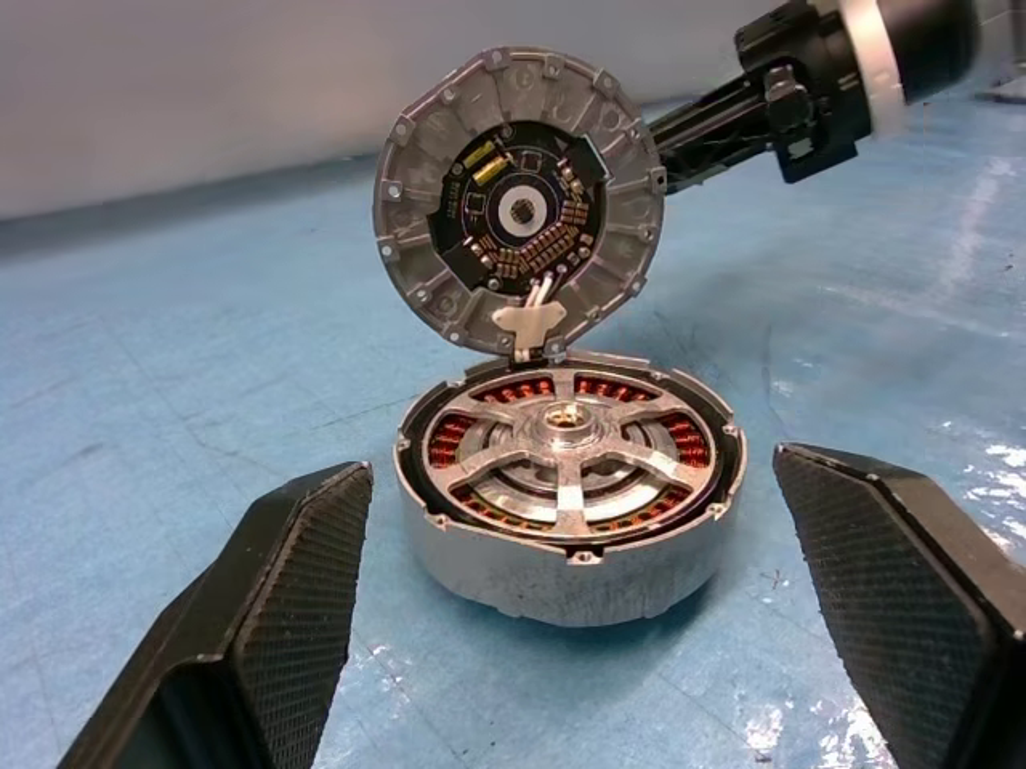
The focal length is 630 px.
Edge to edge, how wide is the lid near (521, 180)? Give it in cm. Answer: Something like 9 centimetres.
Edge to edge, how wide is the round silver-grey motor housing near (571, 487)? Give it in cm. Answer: Something like 9 centimetres.
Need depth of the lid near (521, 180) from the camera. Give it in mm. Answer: Somewhere near 192 millimetres.
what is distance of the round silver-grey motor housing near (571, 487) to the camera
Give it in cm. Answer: It's roughly 16 centimetres from the lens.
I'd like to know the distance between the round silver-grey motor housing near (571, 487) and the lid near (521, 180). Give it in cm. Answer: About 10 centimetres, straight-line.
